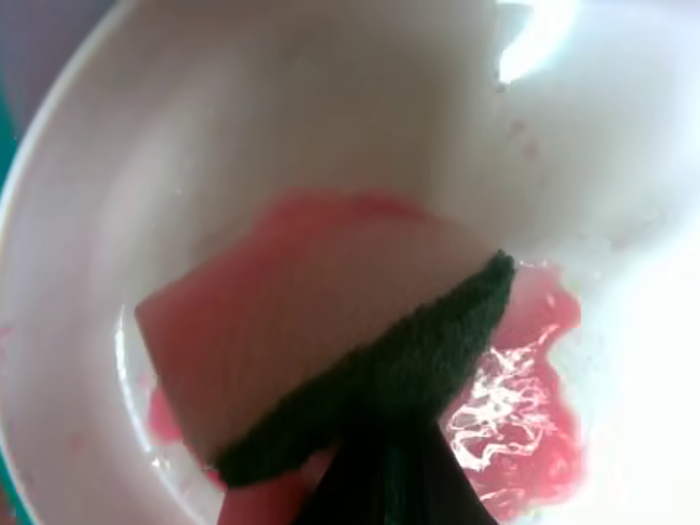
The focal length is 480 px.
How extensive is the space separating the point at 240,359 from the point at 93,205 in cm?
3.9

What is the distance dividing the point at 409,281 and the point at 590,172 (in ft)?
0.130

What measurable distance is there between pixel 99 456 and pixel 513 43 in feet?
0.384

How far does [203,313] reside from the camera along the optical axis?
9.8 centimetres

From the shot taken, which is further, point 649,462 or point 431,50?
point 649,462

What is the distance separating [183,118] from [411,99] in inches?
1.61

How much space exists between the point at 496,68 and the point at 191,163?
58 millimetres

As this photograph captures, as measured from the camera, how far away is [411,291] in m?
0.089

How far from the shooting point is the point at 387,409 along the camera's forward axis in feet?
0.300

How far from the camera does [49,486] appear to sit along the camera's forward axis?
0.106m

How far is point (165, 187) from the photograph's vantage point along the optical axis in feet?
0.303

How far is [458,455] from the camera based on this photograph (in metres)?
0.105

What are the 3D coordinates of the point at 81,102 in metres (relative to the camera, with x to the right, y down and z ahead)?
(-0.045, -0.027, 0.085)

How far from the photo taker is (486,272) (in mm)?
90

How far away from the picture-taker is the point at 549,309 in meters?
0.094

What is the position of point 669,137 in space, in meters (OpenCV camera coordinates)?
(0.058, -0.023, 0.081)

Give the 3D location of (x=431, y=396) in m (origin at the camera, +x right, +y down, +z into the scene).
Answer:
(0.016, 0.026, 0.092)

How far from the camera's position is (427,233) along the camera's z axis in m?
0.089

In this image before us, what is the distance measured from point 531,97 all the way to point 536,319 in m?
0.043
